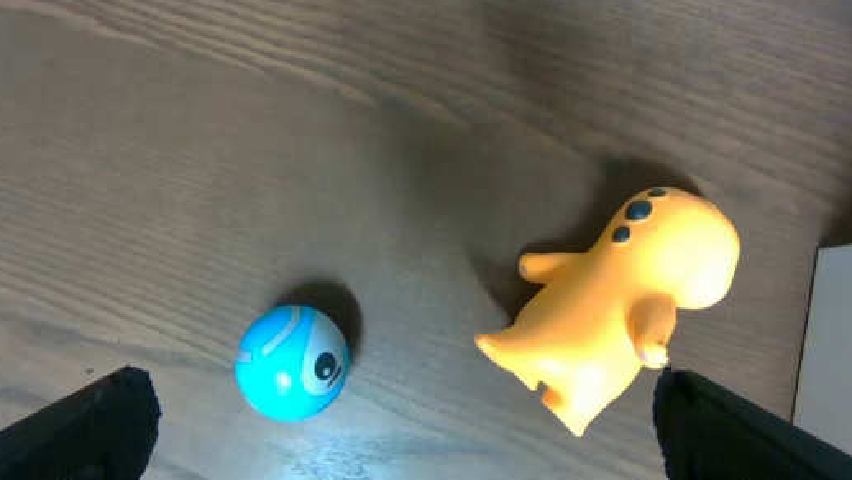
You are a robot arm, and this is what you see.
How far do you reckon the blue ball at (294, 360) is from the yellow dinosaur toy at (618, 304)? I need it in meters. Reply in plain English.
The actual distance between the blue ball and the yellow dinosaur toy is close to 0.159 metres.
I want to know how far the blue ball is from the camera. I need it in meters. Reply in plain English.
Seen from the camera, the blue ball lies at a depth of 0.261 metres.
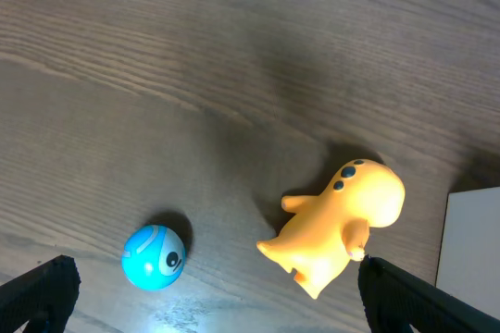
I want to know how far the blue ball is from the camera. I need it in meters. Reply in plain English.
Seen from the camera, the blue ball lies at a depth of 0.261 metres.
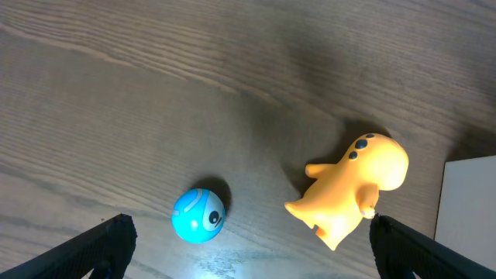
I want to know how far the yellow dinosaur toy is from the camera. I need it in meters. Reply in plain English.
Seen from the camera, the yellow dinosaur toy lies at a depth of 0.258 metres.
